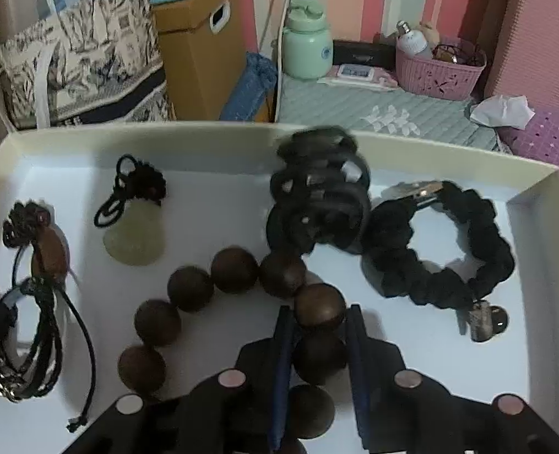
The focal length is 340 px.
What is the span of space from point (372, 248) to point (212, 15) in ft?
1.795

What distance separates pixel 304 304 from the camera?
11.7 centimetres

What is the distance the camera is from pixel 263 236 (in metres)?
0.152

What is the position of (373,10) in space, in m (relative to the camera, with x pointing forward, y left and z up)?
(0.619, -0.193, 0.480)

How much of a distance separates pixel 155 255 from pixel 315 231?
0.075 metres

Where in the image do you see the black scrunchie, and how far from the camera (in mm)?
[437, 255], 139 mm

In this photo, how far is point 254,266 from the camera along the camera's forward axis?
13.3 centimetres

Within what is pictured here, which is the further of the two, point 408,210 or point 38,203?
point 38,203

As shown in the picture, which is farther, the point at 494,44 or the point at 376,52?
the point at 376,52

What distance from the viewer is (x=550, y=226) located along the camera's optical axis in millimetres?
123

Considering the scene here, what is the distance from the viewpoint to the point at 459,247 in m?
0.140

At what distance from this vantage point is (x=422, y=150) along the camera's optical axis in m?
0.135

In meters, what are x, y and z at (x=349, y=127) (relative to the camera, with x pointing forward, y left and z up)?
(0.607, -0.129, 0.187)

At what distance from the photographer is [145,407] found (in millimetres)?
66

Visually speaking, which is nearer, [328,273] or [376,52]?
[328,273]

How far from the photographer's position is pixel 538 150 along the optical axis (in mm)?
484

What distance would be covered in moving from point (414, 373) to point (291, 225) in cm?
6.9

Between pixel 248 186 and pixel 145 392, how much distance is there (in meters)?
0.104
